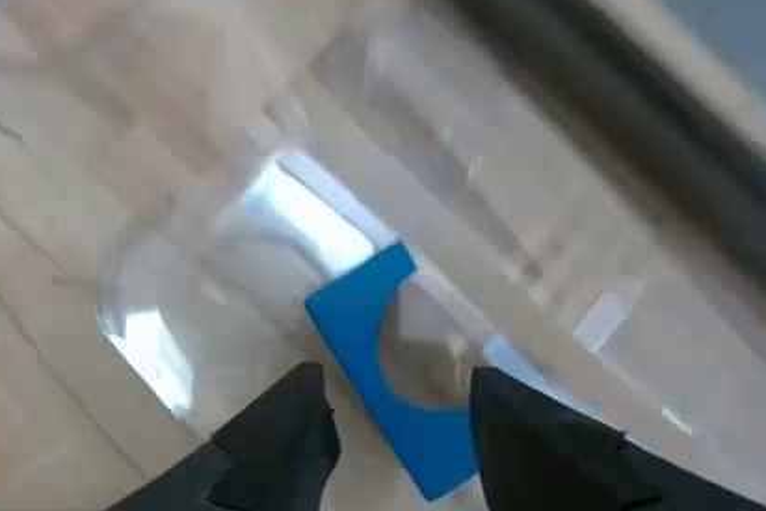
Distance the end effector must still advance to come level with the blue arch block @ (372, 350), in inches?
1.8
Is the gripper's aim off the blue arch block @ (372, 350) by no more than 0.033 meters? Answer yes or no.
yes
